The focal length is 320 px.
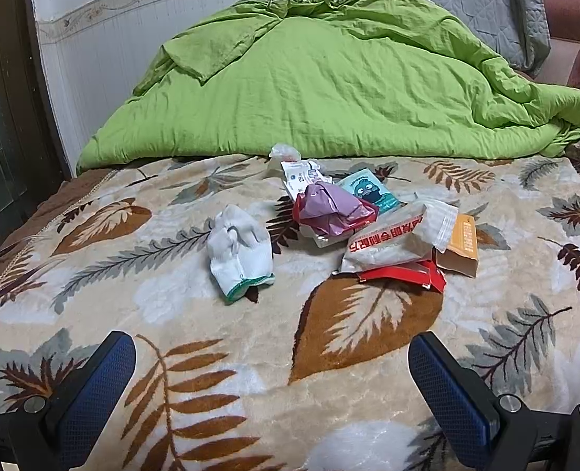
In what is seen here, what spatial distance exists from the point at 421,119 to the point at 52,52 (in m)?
1.241

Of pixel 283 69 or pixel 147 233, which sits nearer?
pixel 147 233

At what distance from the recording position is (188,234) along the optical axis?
15.46 inches

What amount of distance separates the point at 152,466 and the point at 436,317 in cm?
24.3

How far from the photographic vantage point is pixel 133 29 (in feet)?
2.746

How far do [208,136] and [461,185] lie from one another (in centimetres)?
48.2

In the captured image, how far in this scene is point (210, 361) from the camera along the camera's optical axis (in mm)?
224

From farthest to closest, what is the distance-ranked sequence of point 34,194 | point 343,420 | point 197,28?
point 34,194 → point 197,28 → point 343,420

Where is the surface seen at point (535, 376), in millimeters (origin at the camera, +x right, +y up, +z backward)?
(192, -107, -178)

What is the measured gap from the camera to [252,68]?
0.640 metres

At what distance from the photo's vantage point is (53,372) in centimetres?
20.7

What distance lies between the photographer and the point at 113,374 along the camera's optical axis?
0.088m

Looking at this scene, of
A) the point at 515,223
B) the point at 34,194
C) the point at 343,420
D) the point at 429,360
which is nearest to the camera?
the point at 429,360

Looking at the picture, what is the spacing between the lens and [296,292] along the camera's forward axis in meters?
0.291

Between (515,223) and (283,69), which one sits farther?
(283,69)

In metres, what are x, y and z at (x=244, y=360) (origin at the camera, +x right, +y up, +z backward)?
(-0.033, -0.092, -0.224)

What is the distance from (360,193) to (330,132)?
11.05 inches

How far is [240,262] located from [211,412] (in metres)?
0.144

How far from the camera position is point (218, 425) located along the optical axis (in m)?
0.181

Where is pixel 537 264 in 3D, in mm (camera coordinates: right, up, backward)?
(281, -31, -286)

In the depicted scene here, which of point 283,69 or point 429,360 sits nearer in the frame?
point 429,360

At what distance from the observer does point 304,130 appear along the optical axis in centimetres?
60.7

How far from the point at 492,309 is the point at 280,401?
0.647 ft
